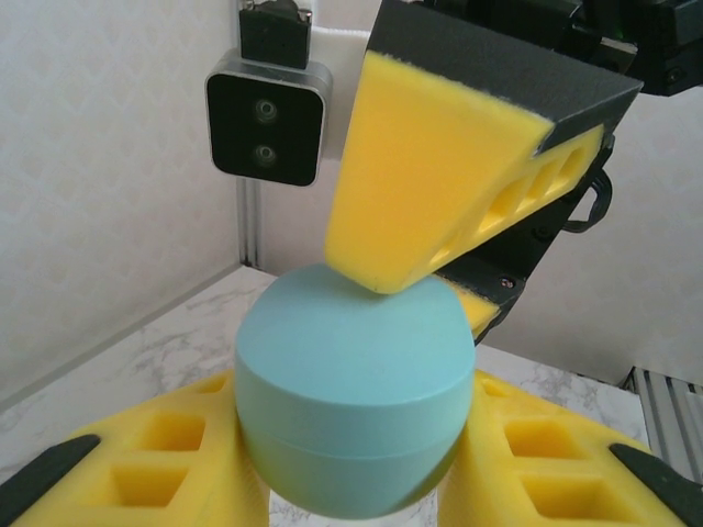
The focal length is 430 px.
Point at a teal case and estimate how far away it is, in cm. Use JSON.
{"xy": [352, 395], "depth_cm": 6.2}
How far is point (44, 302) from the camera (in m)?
0.549
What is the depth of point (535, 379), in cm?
62.7
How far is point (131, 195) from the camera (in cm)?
62.5
